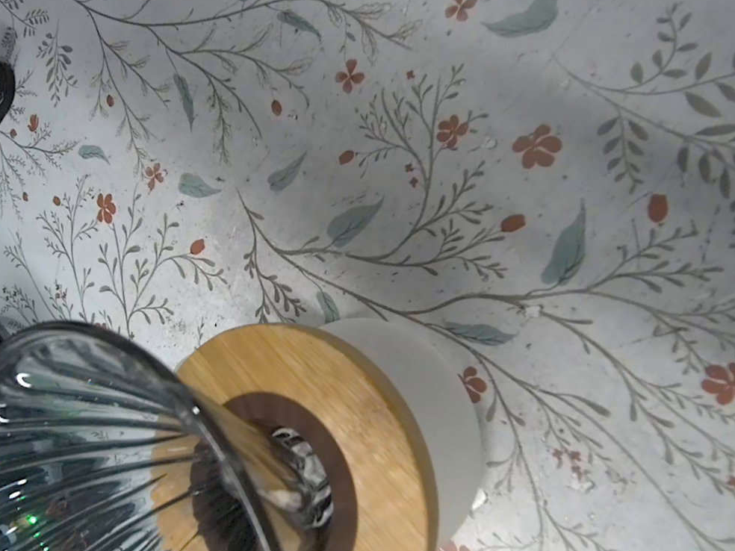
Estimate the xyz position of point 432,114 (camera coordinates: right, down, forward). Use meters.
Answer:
(0.026, -0.066, 0.236)

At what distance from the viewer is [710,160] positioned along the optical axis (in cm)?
19.9

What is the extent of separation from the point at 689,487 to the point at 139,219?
0.979 feet

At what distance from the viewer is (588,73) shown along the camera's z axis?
214 millimetres

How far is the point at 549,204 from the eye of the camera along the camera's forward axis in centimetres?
21.7

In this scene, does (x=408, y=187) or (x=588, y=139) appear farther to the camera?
(x=408, y=187)

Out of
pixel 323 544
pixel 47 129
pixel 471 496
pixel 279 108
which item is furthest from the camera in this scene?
pixel 47 129

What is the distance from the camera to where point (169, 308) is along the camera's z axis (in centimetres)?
28.9

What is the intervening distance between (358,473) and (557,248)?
0.126 m

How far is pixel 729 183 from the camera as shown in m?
0.196

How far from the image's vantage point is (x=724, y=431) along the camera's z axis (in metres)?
0.192

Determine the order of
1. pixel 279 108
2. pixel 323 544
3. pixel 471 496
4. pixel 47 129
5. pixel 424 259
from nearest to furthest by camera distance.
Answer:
pixel 323 544
pixel 471 496
pixel 424 259
pixel 279 108
pixel 47 129

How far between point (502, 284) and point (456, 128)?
6.7 cm

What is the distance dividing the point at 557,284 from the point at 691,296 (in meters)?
0.043

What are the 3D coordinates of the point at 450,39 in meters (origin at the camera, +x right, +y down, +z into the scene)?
(0.034, -0.095, 0.235)

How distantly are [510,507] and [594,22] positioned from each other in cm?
18.3

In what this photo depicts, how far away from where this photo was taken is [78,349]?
0.099m

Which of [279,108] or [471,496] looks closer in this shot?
[471,496]

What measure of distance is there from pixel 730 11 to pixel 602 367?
12.3cm

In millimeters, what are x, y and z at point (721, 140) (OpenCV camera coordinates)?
(121, -42, 198)

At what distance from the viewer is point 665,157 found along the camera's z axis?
0.204 m

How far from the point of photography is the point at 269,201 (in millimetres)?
266
